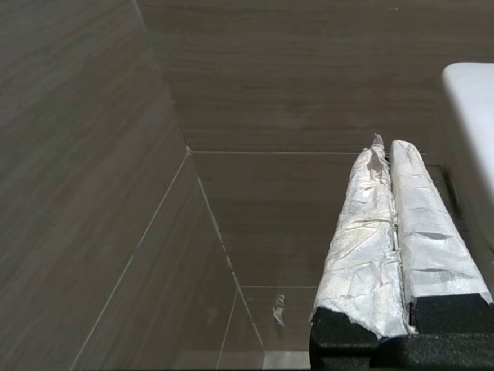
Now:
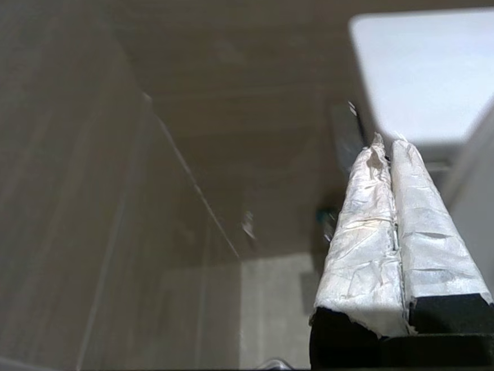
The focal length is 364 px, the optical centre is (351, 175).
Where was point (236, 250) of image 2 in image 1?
[261, 337]
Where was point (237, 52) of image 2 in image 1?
[295, 105]
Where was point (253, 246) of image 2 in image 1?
[281, 335]
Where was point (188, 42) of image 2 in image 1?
[242, 90]
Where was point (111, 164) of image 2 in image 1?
[121, 220]
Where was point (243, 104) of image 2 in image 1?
[293, 167]
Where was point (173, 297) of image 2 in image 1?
out of view
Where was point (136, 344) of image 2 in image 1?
out of view
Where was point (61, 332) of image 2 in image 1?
out of view
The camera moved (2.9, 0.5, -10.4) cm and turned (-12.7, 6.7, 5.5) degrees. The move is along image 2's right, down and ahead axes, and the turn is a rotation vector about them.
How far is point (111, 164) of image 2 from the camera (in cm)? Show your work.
In image 1: (121, 220)
Lens distortion: small
With the camera's turn undone = (121, 220) rotated by (12.7, -6.7, -5.5) degrees = (61, 165)
Disparity in x = 61 - 111 = -50 px
Pixels from centre = 61 - 351 = -290 px
Depth = (focal length × move right - pixels from centre × move ahead) / disparity = (364 × 2.9 - (-290) × (-10.4)) / (-50) = (1055.6 - 3016) / (-50) = -1960.4 / (-50) = 39.2 cm
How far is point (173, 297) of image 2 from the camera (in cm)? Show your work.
In image 1: out of view, so can't triangulate
Estimated depth ≈ 52.8 cm
